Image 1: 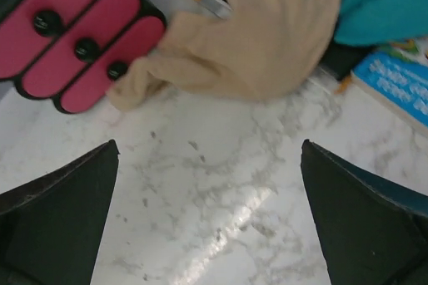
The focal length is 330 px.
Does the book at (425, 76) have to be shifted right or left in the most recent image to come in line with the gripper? Left
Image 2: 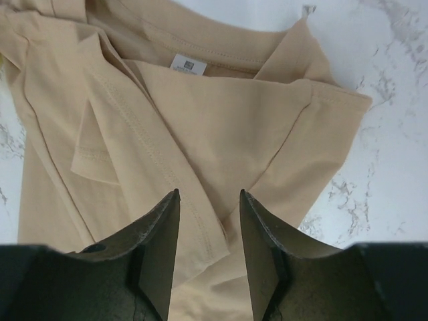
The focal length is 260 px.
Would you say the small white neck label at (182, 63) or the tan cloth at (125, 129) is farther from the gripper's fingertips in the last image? The small white neck label
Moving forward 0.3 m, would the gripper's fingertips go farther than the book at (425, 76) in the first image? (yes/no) Yes
